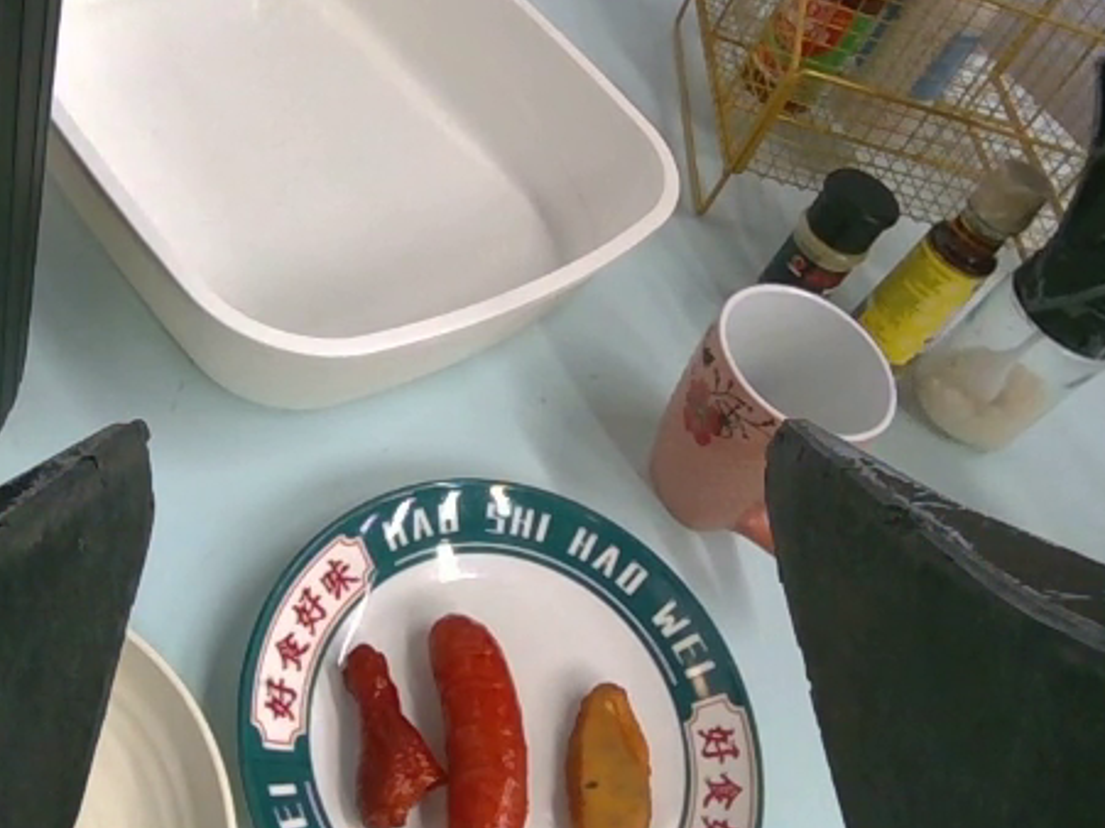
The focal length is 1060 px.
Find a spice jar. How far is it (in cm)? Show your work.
Location: (1005, 366)
Opposite edges: (985, 300), (1067, 394)
Size in the image = √((1067 − 985)² + (394 − 300)²) = 125 px
Physical size ≈ 6.5 cm
Distance = focal length × physical size / size in the image = 1060 × 6.5 / 125 = 55.1 cm
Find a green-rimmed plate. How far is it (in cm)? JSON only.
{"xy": [501, 554], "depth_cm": 44.4}
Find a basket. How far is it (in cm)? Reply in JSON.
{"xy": [809, 126], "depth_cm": 67.5}
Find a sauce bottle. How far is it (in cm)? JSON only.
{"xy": [831, 6], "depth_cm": 63.4}
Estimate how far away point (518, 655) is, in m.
0.421
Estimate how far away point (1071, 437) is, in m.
0.619
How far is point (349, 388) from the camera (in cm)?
45.5
